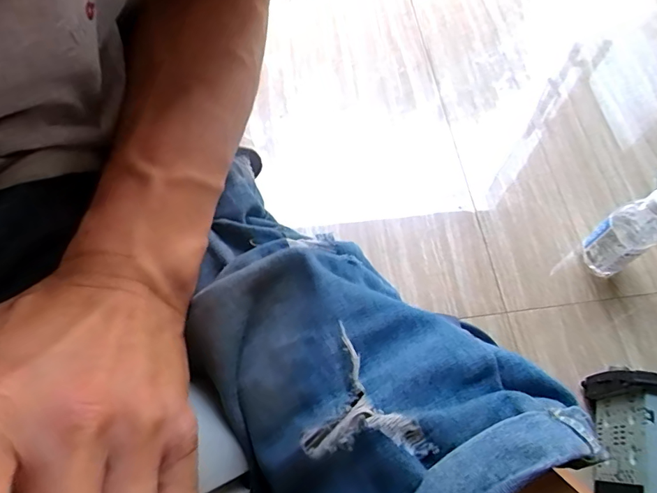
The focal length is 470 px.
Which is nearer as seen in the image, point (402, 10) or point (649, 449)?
point (649, 449)

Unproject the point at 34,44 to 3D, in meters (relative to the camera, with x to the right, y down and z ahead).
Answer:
(-0.120, -0.082, 0.198)

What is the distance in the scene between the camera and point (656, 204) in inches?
20.93

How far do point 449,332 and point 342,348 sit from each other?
2.19 inches

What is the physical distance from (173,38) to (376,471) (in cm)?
23.9

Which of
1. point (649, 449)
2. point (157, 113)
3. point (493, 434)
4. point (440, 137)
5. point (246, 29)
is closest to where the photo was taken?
point (493, 434)

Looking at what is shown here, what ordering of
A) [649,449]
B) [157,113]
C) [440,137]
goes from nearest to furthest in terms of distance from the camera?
[157,113] → [649,449] → [440,137]

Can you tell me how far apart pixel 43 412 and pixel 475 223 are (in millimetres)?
634

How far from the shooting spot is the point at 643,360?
59.0cm

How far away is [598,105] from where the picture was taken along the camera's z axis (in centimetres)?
82.6

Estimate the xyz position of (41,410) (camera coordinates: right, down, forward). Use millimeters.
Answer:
(-91, 52, 152)

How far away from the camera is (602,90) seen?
32.69 inches

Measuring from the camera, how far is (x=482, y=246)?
68.1 cm

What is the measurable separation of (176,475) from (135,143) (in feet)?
0.504

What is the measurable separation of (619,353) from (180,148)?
60.4 centimetres

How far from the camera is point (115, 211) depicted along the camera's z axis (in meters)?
0.222

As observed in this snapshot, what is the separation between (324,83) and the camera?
831mm

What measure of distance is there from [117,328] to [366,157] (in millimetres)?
628

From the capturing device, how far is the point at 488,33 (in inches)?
34.04

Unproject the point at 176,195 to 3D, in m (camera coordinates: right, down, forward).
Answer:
(-0.074, -0.025, 0.235)

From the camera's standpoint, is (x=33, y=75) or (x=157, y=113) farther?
(x=157, y=113)

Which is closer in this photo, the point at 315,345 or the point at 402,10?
the point at 315,345

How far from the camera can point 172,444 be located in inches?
7.20
